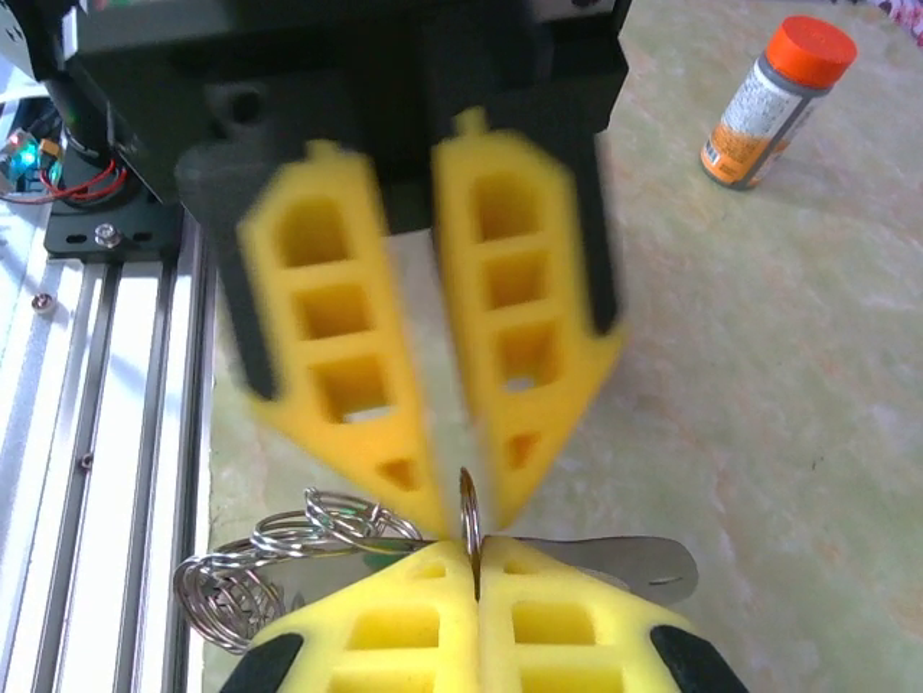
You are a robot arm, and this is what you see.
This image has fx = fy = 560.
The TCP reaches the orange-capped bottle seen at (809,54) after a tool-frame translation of 8.4 in right, 3.7 in up and 12.7 in forward.
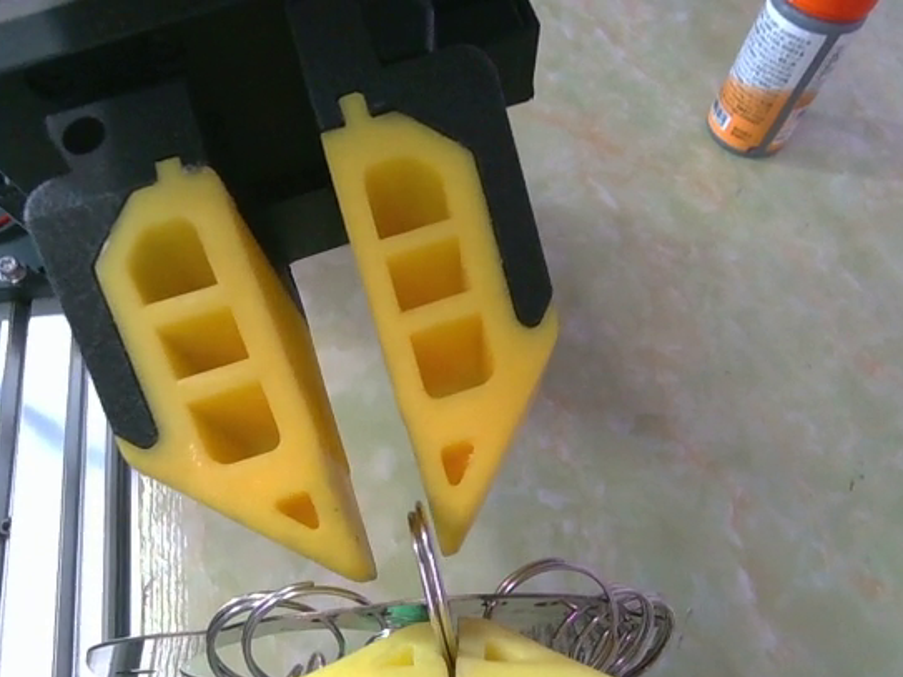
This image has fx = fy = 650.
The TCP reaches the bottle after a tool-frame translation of 7.6 in right, 4.0 in up and 13.0 in forward.
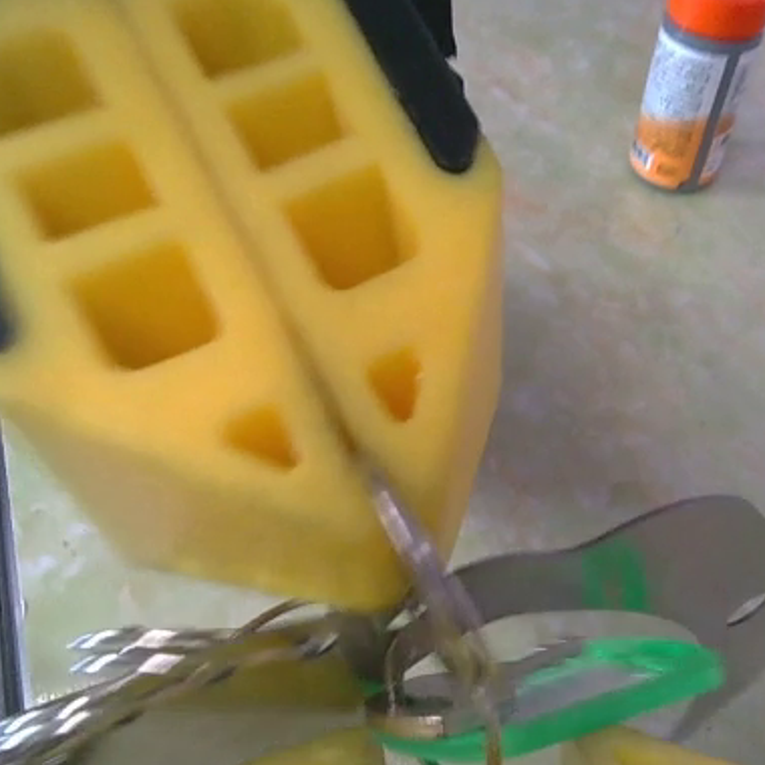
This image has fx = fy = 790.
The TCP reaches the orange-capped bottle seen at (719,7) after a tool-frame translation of 4.8 in right, 4.3 in up and 14.1 in forward.
